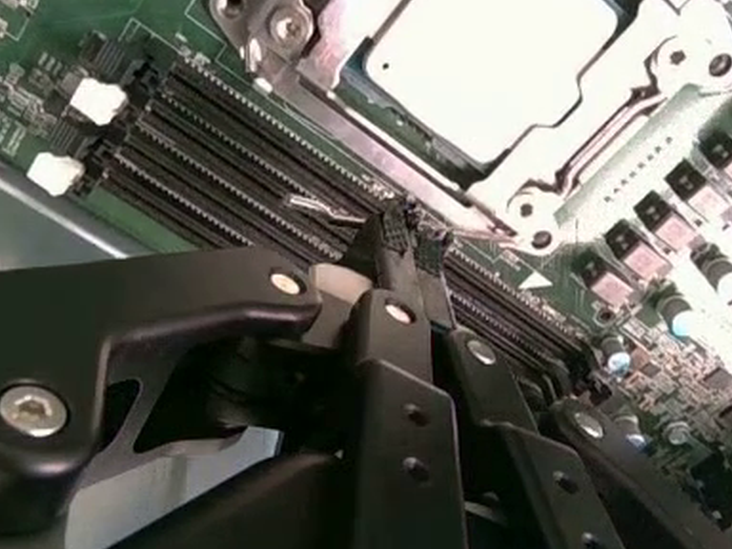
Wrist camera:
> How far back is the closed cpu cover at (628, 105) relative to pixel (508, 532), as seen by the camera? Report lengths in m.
0.081 m
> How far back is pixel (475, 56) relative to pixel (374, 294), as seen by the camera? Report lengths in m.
0.036 m
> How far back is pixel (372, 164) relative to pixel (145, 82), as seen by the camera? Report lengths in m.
0.026 m
